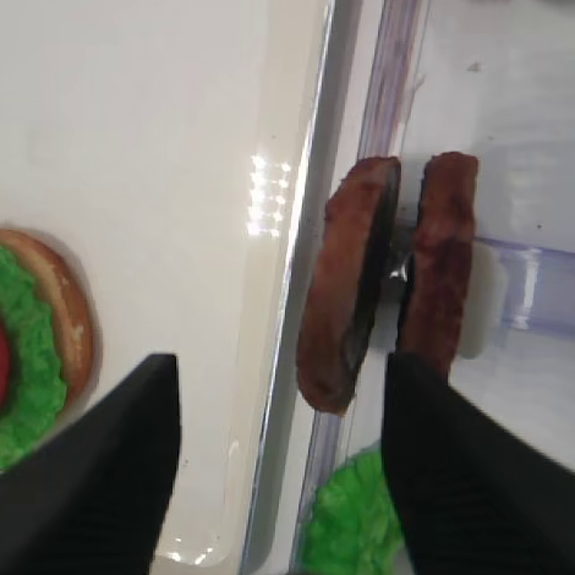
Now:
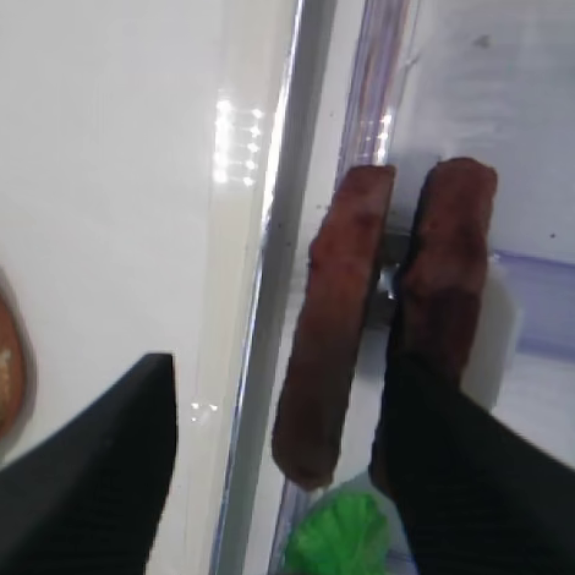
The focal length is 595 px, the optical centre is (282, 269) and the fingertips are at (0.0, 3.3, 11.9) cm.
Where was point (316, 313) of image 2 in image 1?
[329, 254]
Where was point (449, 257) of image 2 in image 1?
[445, 219]
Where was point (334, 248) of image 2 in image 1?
[344, 206]
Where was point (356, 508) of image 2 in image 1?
[373, 466]
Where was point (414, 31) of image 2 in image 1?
[418, 61]
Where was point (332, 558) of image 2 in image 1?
[353, 513]
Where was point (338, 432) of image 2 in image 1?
[354, 364]
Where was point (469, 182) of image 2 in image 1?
[456, 167]
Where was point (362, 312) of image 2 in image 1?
[366, 252]
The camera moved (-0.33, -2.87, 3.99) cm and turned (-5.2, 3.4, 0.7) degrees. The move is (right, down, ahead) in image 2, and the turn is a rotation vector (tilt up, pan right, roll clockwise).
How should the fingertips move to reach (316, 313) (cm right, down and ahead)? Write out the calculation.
Same point in image 1: (329, 254)
Lens distortion: small
With the camera's turn undone = (329, 254) rotated by (5.2, -3.4, -0.7) degrees = (293, 199)
Disparity in y = 199 - 313 = -114 px
Pixels from centre = 199 - 269 = -70 px
Depth = (focal length * move down - pixels from centre * move ahead) / disparity = (595 * (-2.87) - (-70) * 3.99) / (-114) = (-1707.65 - (-279.3)) / (-114) = -1428.35 / (-114) = 12.5 cm
Right of the camera = (x - centre x) * depth / focal length = (316 - 282) * 12.5 / 595 = 0.7 cm
Down from the camera = (y - centre y) * depth / focal length = (313 - 269) * 12.5 / 595 = 0.9 cm
From the fingertips = (right, down, depth) - fingertips = (0.7, 0.9, 12.5) - (0.0, 3.3, 11.9) = (0.7, -2.4, 0.6) cm
Between the fingers? no
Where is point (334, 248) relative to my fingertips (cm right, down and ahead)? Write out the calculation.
Same point in image 1: (344, 206)
Lens distortion: small
With the camera's turn undone = (344, 206) rotated by (5.2, -3.4, -0.7) degrees = (308, 151)
Disparity in y = 151 - 248 = -97 px
Pixels from centre = 151 - 269 = -118 px
Depth = (focal length * move down - pixels from centre * move ahead) / disparity = (595 * (-2.87) - (-118) * 3.99) / (-97) = (-1707.65 - (-470.82)) / (-97) = -1236.83 / (-97) = 12.8 cm
Right of the camera = (x - centre x) * depth / focal length = (334 - 282) * 12.8 / 595 = 1.1 cm
Down from the camera = (y - centre y) * depth / focal length = (248 - 269) * 12.8 / 595 = -0.5 cm
From the fingertips = (right, down, depth) - fingertips = (1.1, -0.5, 12.8) - (0.0, 3.3, 11.9) = (1.1, -3.8, 0.9) cm
Between the fingers? no
